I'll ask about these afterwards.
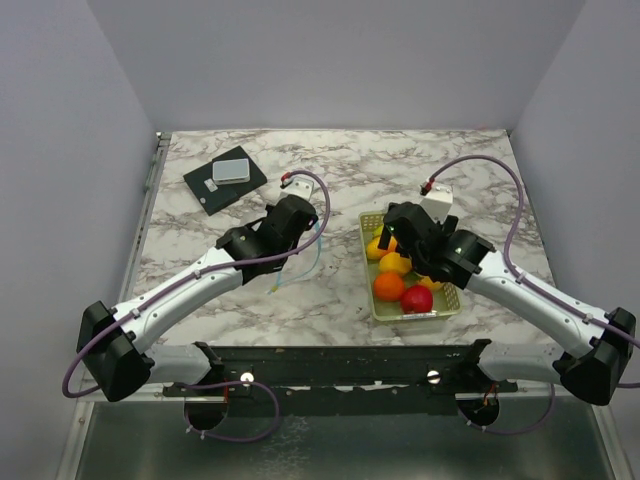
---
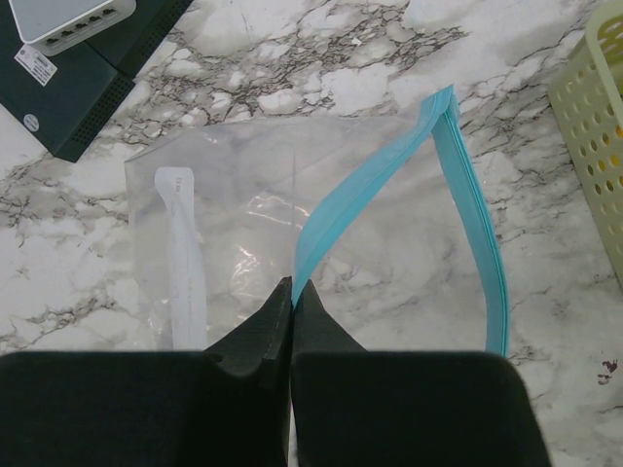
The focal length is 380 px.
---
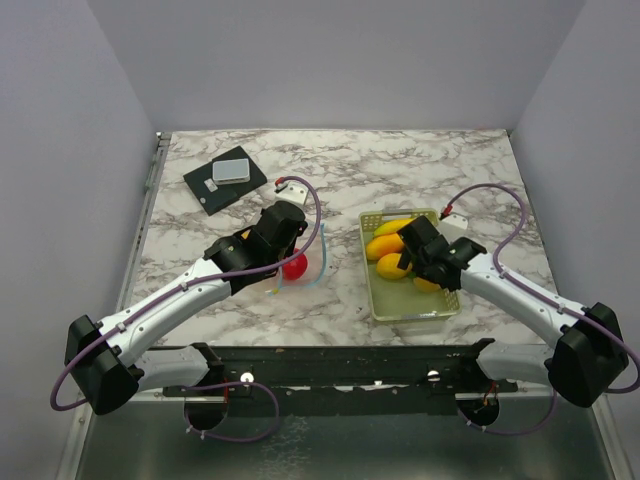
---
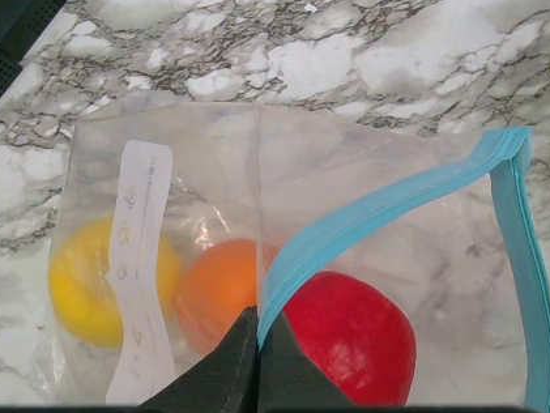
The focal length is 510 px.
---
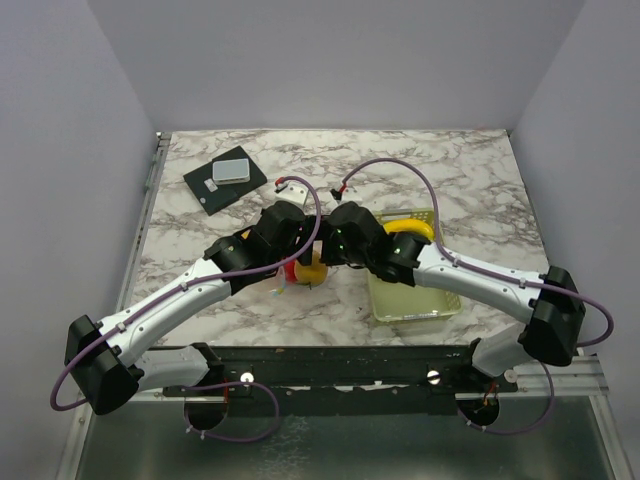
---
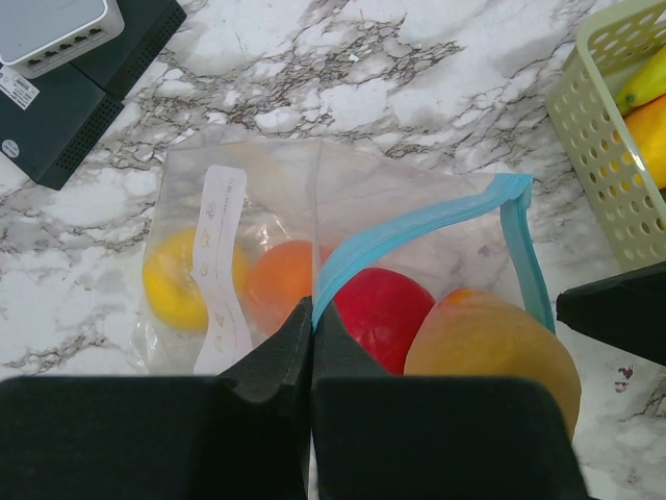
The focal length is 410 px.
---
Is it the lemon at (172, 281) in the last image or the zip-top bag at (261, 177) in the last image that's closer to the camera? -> Between the lemon at (172, 281) in the last image and the zip-top bag at (261, 177) in the last image, the one closer to the camera is the lemon.
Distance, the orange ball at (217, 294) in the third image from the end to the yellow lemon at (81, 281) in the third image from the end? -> The direct distance between the orange ball at (217, 294) in the third image from the end and the yellow lemon at (81, 281) in the third image from the end works out to 3.0 inches.
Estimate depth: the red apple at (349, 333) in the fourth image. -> The red apple at (349, 333) in the fourth image appears at a camera distance of 8.2 inches.
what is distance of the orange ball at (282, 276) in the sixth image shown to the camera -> The z-distance from the camera to the orange ball at (282, 276) in the sixth image shown is 10.6 inches.
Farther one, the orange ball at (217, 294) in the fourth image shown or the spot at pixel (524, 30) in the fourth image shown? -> From the camera's viewpoint, the farther of the orange ball at (217, 294) in the fourth image shown and the spot at pixel (524, 30) in the fourth image shown is the spot at pixel (524, 30) in the fourth image shown.
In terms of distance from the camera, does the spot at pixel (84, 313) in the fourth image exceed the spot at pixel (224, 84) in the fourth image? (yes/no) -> No
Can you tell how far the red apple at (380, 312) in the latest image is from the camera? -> From where the picture was taken, the red apple at (380, 312) in the latest image is about 8.4 inches away.
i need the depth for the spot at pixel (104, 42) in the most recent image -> The camera is separated from the spot at pixel (104, 42) in the most recent image by 13.8 inches.
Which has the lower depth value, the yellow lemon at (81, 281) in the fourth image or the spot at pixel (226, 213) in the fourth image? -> Between the yellow lemon at (81, 281) in the fourth image and the spot at pixel (226, 213) in the fourth image, the one more in the foreground is the yellow lemon at (81, 281) in the fourth image.
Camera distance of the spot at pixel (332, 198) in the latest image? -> The estimated depth of the spot at pixel (332, 198) in the latest image from the camera is 13.4 inches.
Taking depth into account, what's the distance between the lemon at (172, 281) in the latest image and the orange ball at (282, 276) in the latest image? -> The actual distance between the lemon at (172, 281) in the latest image and the orange ball at (282, 276) in the latest image is close to 3.1 inches.
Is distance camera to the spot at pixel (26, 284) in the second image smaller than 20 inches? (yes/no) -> Yes
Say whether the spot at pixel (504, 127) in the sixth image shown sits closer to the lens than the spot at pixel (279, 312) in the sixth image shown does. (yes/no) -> No
